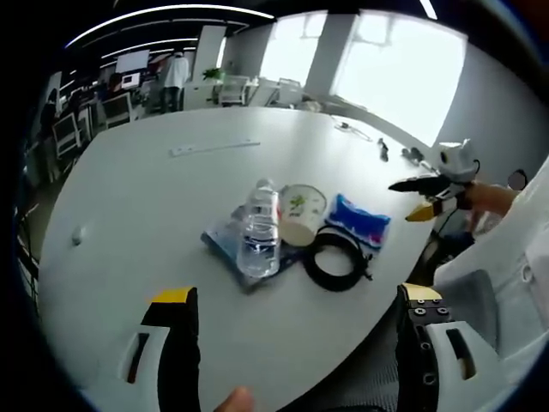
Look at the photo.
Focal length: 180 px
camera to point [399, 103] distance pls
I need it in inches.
67.8 in
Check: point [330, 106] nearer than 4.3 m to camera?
Yes
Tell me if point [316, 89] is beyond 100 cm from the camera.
Yes
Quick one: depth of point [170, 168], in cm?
37.0 cm
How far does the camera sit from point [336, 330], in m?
0.202 m
